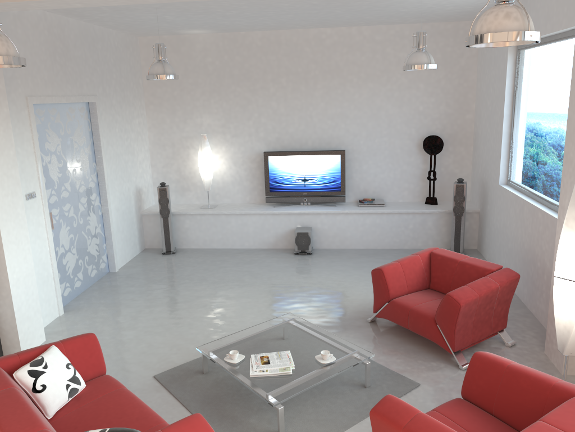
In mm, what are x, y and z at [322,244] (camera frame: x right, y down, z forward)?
(578, 477, 8208)

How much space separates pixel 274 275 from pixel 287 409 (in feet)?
10.2

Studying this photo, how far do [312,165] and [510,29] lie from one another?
18.9ft

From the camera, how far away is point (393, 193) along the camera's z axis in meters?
8.48

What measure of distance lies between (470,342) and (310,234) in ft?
11.7

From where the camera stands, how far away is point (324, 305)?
6.00m

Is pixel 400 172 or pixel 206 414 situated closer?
pixel 206 414

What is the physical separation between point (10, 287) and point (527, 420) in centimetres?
453

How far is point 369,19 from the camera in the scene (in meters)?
7.26

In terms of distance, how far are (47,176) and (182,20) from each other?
273cm

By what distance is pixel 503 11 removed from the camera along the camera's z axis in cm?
259

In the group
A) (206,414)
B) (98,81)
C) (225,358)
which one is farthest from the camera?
(98,81)

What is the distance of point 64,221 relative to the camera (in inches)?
246

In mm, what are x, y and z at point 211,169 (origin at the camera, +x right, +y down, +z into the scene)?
(-1282, -781, 8390)

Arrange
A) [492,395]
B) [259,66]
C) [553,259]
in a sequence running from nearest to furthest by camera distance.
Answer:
[492,395]
[553,259]
[259,66]

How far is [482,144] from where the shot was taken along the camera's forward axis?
758cm

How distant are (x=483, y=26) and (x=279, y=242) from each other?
5.94 meters

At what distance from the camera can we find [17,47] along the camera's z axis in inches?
206

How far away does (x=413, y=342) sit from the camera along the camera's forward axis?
506 centimetres

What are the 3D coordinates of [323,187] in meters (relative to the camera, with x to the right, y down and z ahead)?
(0.61, -0.48, 8.34)

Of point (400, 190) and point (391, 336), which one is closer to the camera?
point (391, 336)

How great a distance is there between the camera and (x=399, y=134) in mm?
8241

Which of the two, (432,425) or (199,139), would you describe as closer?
(432,425)
